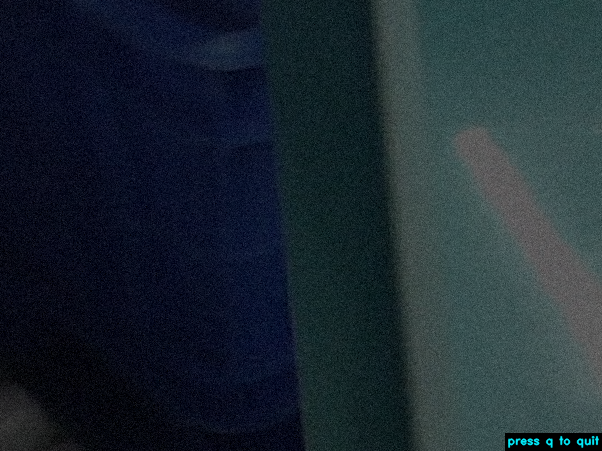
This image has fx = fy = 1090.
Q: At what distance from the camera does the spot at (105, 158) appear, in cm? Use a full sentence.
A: The camera's distance to the spot at (105, 158) comes out to 37.7 cm.
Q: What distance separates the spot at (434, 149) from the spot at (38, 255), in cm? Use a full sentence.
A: A straight line from the spot at (434, 149) to the spot at (38, 255) would be 26.5 cm long.
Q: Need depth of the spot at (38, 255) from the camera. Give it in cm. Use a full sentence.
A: The distance from the camera to the spot at (38, 255) is 44.6 cm.
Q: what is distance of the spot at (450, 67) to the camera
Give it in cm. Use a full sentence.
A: Judging by eye, the spot at (450, 67) is 22.2 cm from the camera.
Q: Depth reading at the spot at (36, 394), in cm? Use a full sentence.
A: The camera is separated from the spot at (36, 394) by 45.9 cm.
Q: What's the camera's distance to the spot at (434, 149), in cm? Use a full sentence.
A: The camera sees the spot at (434, 149) at a depth of 21.6 cm.
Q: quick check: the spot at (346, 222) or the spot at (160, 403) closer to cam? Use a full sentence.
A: Weighing the spot at (346, 222) against the spot at (160, 403) for camera distance, the nearer is the spot at (346, 222).
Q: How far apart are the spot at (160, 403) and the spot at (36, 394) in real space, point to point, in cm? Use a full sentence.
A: The Euclidean distance from the spot at (160, 403) to the spot at (36, 394) measures 6.2 cm.
